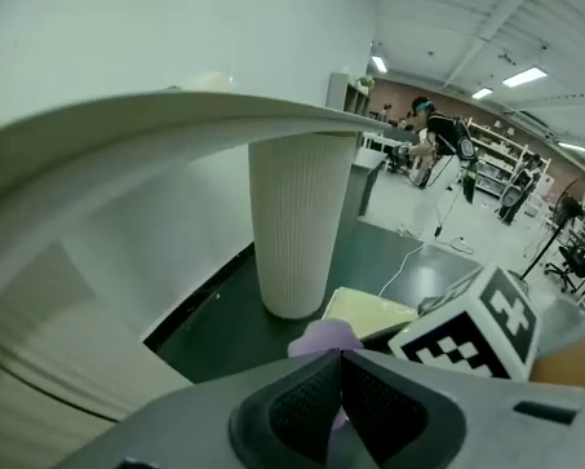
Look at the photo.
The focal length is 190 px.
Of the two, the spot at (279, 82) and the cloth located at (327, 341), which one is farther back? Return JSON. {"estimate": "spot at (279, 82)"}
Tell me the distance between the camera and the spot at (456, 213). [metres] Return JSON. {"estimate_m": 2.501}
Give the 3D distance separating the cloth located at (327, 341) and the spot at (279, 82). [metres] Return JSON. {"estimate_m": 1.059}
